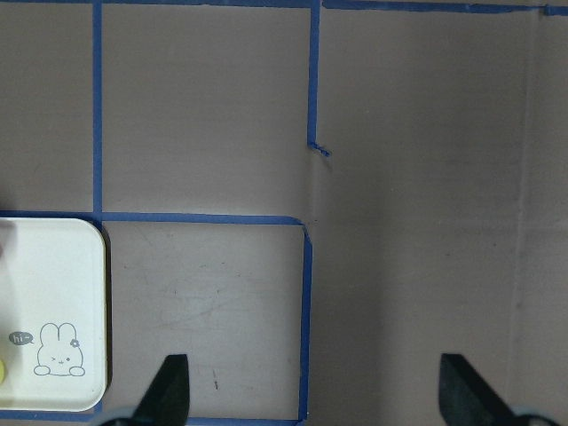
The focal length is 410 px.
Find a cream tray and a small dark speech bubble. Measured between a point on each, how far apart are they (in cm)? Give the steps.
Cream tray: at (63, 265), depth: about 47.0 cm
Small dark speech bubble: at (20, 336), depth: about 47.6 cm
Difference in the image plane: about 9.9 cm
Depth difference = 47.6 - 47.0 = 0.6 cm
Straight-line distance = sqrt(difference in the image plane^2 + depth difference^2) = sqrt(9.9^2 + 0.6^2) = 9.9 cm
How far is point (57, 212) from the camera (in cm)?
46.8
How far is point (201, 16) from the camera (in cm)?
45.4
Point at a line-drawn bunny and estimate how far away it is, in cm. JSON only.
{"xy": [59, 349], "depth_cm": 47.7}
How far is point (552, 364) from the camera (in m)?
0.48
